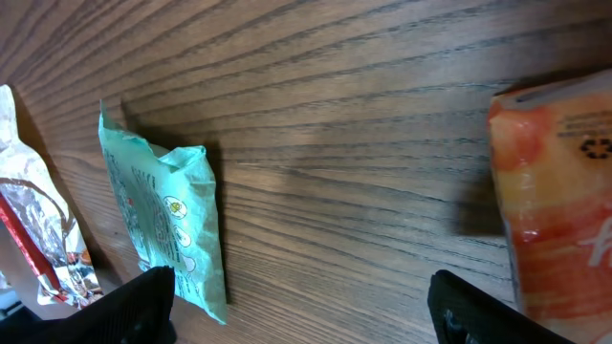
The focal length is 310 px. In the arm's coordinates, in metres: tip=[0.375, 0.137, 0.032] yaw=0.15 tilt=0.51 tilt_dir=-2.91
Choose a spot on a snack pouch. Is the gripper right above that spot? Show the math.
Snack pouch: at (163, 180)
Where the gripper would land: (351, 218)
Gap right in the picture ≈ -0.089 m
Gap up in the picture ≈ 0.003 m
Picture right, in the arm's axes = (cos(yaw), sin(yaw)) = (cos(0.15), sin(0.15)) = (0.989, 0.149)
Picture up, in the arm's axes = (-sin(yaw), cos(yaw)) = (-0.149, 0.989)
Move = gap right × picture right + gap up × picture up = -0.089 × (0.989, 0.149) + 0.003 × (-0.149, 0.989) = (-0.088, -0.010) m
New position = tip + move = (0.375, 0.137) + (-0.088, -0.010) = (0.287, 0.127) m
Distance to move = √((-0.088)² + (-0.010)²) = 0.089 m
Lined up (within 0.02 m)? 0.089 ≥ 0.02, so no
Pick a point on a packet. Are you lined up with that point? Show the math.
Packet: at (36, 216)
Where the gripper would land: (351, 218)
Gap right in the picture ≈ -0.297 m
Gap up in the picture ≈ -0.093 m
Picture right, in the arm's axes = (cos(yaw), sin(yaw)) = (cos(0.15), sin(0.15)) = (0.989, 0.149)
Picture up, in the arm's axes = (-sin(yaw), cos(yaw)) = (-0.149, 0.989)
Move = gap right × picture right + gap up × picture up = -0.297 × (0.989, 0.149) + (-0.093) × (-0.149, 0.989) = (-0.280, -0.136) m
New position = tip + move = (0.375, 0.137) + (-0.280, -0.136) = (0.095, 0.001) m
Distance to move = √((-0.280)² + (-0.136)²) = 0.311 m
Lined up (within 0.02 m)? 0.311 ≥ 0.02, so no
